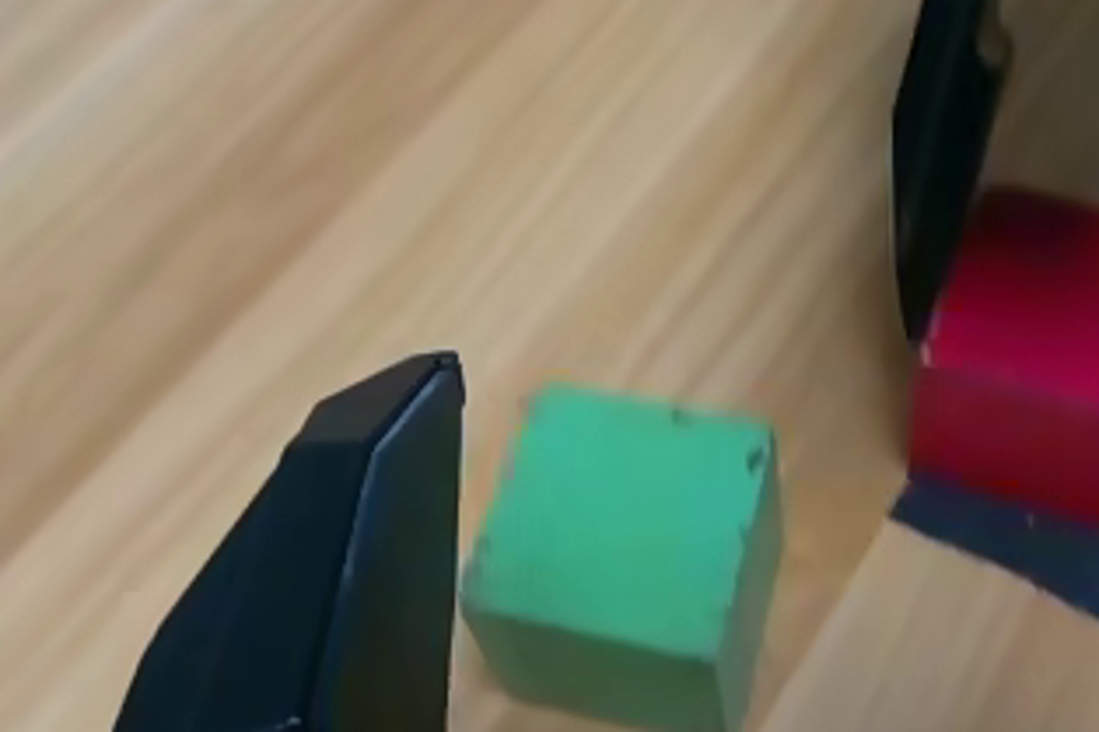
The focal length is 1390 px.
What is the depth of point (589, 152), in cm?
30.7
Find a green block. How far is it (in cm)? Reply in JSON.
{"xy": [631, 537], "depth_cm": 20.8}
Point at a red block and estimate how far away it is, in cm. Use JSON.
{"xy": [1051, 373], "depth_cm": 22.0}
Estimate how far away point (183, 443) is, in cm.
27.1
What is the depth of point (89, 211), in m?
0.31
